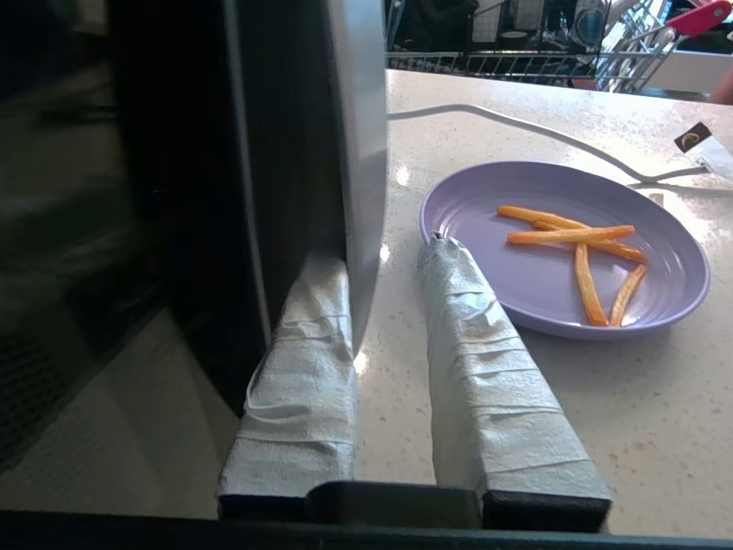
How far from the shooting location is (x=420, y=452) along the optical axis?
248 millimetres

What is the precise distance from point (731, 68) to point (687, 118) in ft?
5.355

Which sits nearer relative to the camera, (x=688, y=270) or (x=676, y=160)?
(x=688, y=270)

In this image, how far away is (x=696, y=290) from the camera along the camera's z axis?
326mm

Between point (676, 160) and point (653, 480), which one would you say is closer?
point (653, 480)

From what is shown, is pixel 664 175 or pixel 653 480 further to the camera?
pixel 664 175

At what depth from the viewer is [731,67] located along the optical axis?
181.7 cm

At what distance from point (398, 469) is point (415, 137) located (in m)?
0.364

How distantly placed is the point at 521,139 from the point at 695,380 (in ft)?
1.012

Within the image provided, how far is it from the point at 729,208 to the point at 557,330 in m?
0.272

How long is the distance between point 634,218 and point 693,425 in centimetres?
18.1

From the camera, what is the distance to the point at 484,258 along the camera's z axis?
14.58 inches

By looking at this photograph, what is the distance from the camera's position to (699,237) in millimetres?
413

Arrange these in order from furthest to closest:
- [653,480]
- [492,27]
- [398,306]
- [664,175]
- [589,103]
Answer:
[492,27], [589,103], [664,175], [398,306], [653,480]

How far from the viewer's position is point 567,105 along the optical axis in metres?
0.606

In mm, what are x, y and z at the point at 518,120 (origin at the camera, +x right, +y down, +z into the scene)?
(165, -170, 548)

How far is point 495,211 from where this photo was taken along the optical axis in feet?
1.352

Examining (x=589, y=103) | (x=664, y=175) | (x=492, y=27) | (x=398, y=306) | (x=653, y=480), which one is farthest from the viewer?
(x=492, y=27)

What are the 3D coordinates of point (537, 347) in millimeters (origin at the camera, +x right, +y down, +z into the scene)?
(105, 45, 310)

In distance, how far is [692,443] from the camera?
26.6 cm

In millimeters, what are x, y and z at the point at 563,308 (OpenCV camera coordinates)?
(130, 23, 335)

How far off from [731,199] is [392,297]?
34.7 cm

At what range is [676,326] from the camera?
1.093ft
